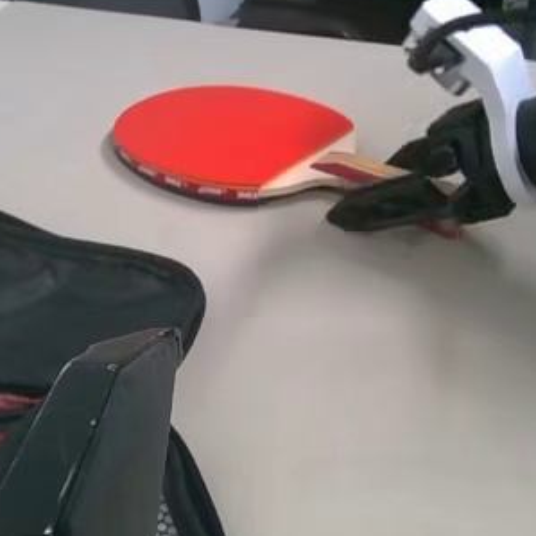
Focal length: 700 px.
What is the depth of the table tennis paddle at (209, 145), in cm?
50.1
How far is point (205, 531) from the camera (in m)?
0.256
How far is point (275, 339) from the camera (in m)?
0.353
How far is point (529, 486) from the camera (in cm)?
28.1
